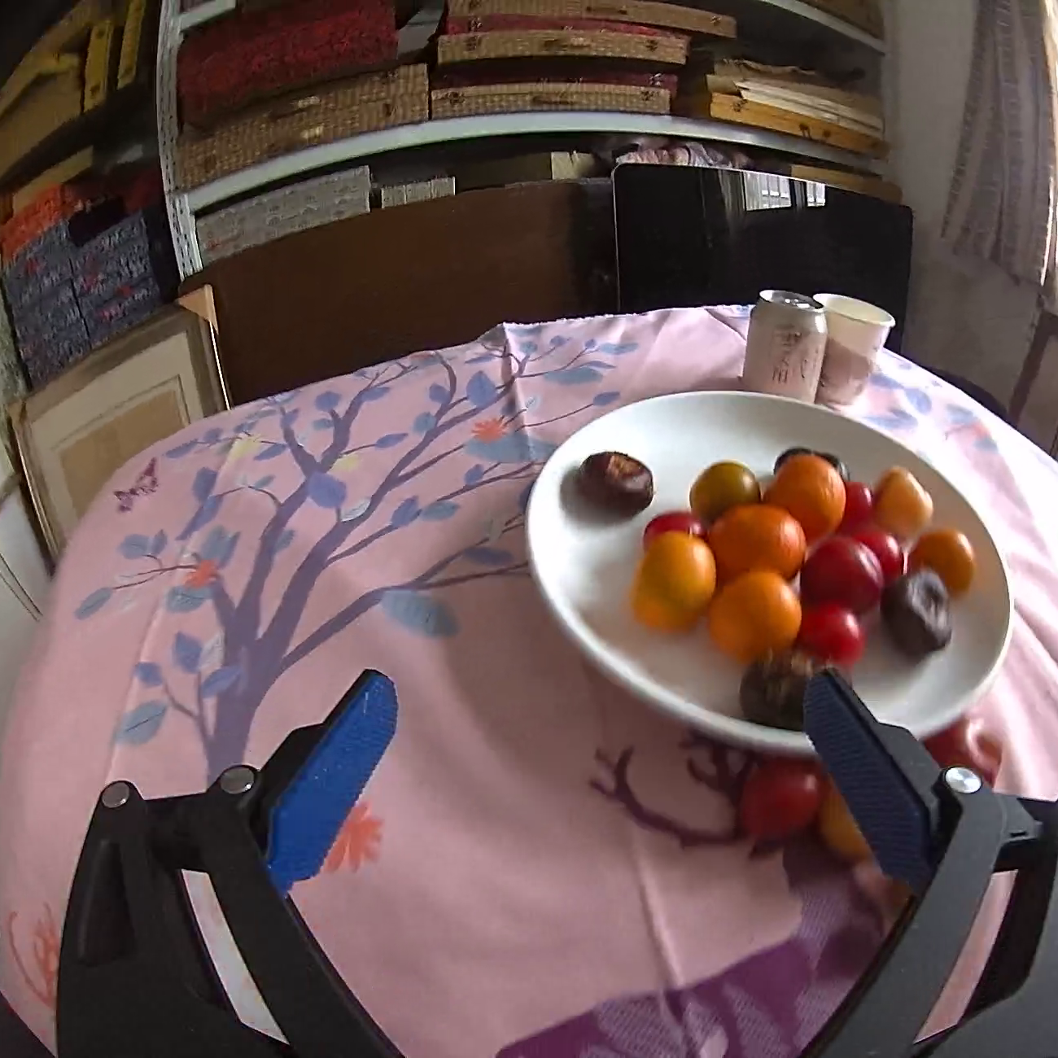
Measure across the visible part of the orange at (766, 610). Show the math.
Real size: about 3.8 cm
Opposite edges: (709, 632), (798, 599)
Size in pixels = sqrt((798 - 709)^2 + (632 - 599)^2) = 95 px
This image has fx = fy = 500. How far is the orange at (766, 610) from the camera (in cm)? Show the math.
Depth = focal length * real size / size in pixels = 500 * 3.8 / 95 = 20.0 cm
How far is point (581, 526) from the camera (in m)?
0.25
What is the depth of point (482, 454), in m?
0.34
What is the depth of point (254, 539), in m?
0.27
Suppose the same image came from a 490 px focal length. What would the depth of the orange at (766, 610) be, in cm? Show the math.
Depth = focal length * real size / size in pixels = 490 * 3.8 / 95 = 19.6 cm
